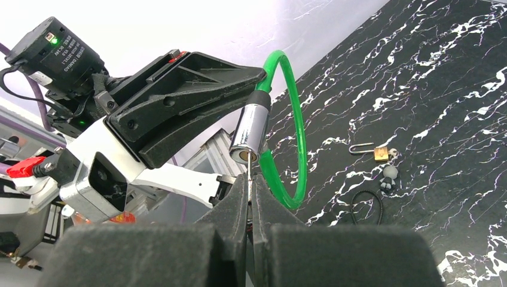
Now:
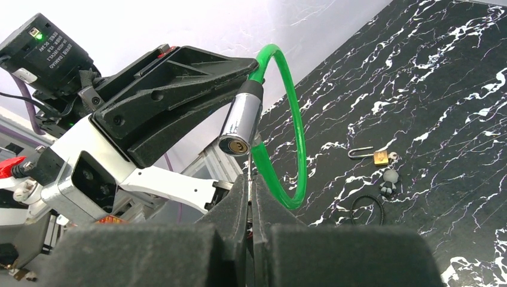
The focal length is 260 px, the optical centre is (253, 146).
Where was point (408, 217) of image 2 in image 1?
[406, 212]
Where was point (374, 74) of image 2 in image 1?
[376, 70]
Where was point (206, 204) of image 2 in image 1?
[210, 198]
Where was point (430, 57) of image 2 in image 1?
[432, 54]
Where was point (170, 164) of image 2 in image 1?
[174, 158]
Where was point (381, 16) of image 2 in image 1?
[384, 11]
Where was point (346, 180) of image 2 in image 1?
[347, 175]
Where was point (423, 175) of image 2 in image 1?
[422, 171]
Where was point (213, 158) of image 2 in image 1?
[215, 151]
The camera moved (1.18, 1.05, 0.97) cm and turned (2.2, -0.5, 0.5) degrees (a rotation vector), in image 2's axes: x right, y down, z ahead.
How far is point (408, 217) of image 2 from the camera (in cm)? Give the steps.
Same point in image 1: (406, 212)
Lens distortion: small
With the camera's turn undone = (406, 212) rotated by (-2.2, 0.5, -0.5) degrees = (411, 222)
Shift in y = 222 − 217 = 5 px, too small to triangulate
Depth ≈ 45.1 cm
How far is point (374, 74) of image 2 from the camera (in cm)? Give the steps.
Same point in image 1: (376, 70)
Lens distortion: small
With the camera's turn undone = (376, 70) rotated by (-2.2, 0.5, -0.5) degrees = (377, 79)
Shift in y = 79 − 74 = 5 px, too small to triangulate
Depth ≈ 65.8 cm
